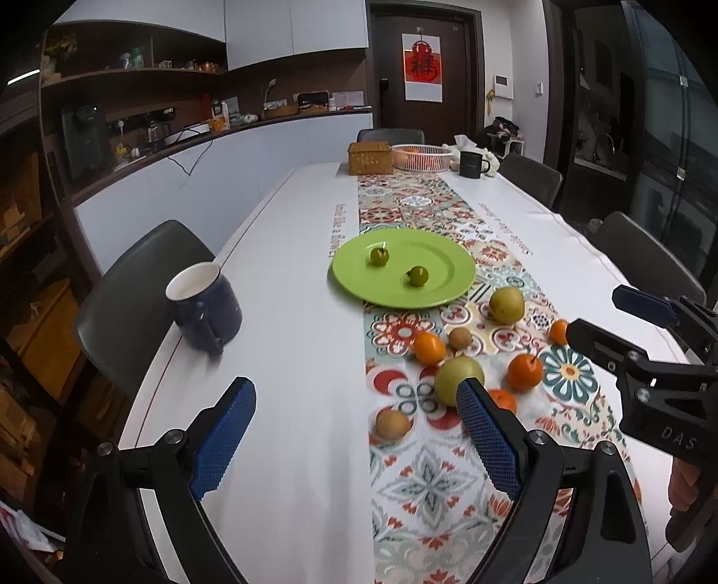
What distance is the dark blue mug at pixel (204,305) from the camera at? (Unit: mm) I'd estimate 281 millimetres.
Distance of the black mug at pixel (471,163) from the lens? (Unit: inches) 32.9 inches.
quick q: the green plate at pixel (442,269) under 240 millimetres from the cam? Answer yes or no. no
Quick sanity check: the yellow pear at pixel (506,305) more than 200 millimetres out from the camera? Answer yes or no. yes
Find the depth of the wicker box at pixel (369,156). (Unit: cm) It's about 85.7 centimetres away.
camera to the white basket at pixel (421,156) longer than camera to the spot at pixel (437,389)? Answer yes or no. yes
